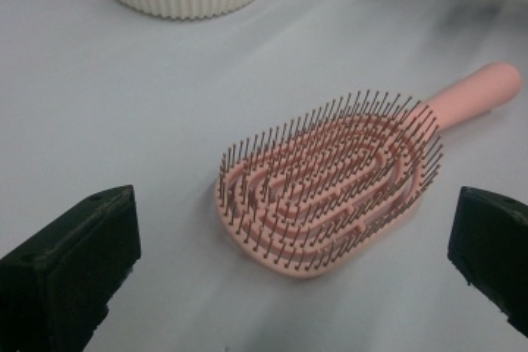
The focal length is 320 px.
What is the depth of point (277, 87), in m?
0.220
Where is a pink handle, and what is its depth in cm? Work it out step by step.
Position in the image: (489, 87)
Edge pixels: (466, 77), (484, 112)
Size in pixels = sqrt((484 - 466)**2 + (112 - 77)**2) = 39 px
Real size ~ 2.6 cm
Distance from the camera = focal length * real size / size in pixels = 320 * 2.6 / 39 = 21.3 cm
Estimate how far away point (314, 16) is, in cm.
27.9
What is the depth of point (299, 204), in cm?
15.4
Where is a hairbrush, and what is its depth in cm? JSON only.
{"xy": [329, 175], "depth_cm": 16.7}
